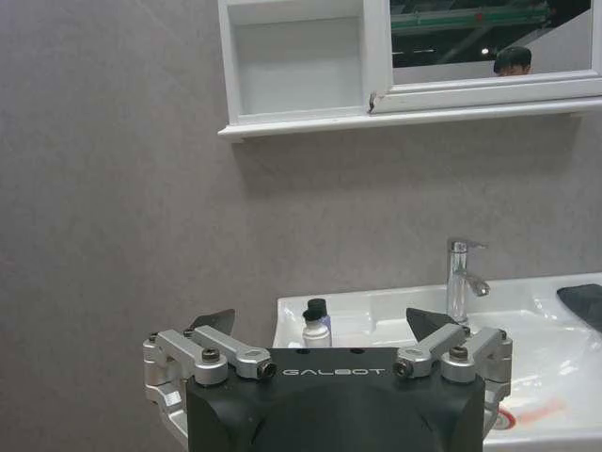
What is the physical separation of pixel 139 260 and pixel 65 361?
304 millimetres

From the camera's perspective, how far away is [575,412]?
2.104ft

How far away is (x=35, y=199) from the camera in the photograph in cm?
78.7

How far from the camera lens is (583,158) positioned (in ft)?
2.66

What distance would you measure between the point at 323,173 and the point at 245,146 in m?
0.17

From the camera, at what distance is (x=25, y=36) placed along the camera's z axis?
745 mm

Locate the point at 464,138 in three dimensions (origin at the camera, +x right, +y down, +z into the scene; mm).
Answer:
(346, -196, 794)

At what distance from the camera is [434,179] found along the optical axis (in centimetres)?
79.3

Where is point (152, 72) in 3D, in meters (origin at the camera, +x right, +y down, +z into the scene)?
(-0.312, -0.326, 0.755)

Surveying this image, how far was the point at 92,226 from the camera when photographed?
79.8 centimetres

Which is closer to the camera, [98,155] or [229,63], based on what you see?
[229,63]

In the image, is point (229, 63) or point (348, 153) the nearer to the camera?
point (229, 63)

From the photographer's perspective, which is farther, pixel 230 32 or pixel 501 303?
pixel 501 303

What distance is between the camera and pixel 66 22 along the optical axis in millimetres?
741

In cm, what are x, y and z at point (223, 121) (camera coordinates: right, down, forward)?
(-16.8, -22.6, 77.0)

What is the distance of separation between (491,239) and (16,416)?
3.878ft

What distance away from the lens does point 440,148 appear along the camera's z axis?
31.08 inches

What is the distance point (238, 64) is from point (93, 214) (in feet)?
1.46

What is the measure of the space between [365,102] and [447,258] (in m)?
0.35

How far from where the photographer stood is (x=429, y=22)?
69.7 centimetres

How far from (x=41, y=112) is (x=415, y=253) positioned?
0.85 m
